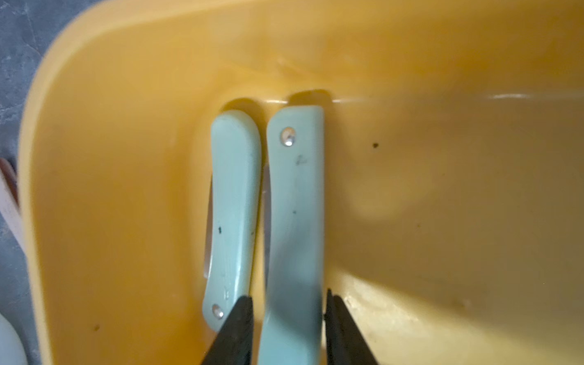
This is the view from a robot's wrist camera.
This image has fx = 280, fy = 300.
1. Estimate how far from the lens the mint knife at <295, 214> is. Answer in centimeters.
Approximately 9.6 cm
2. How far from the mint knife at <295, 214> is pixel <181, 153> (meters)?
Approximately 0.053 m
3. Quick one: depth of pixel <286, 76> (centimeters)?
Approximately 9.0 cm
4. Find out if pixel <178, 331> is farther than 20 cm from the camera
Nope
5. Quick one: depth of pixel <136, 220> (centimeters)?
Approximately 10.1 cm
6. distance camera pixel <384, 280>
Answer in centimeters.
Approximately 10.6 cm
